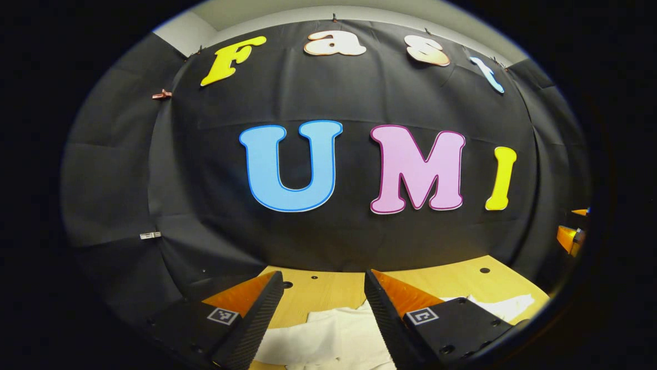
### please estimate depth for point [275, 144]
(Unit: inches) Just the number.
20.9

### Give the depth of point [364, 138] relative to the camera. (Unit: inches) Just the number.
20.2

### How far is point [219, 206] from me, looking through this camera in inches? Just the number.
23.4

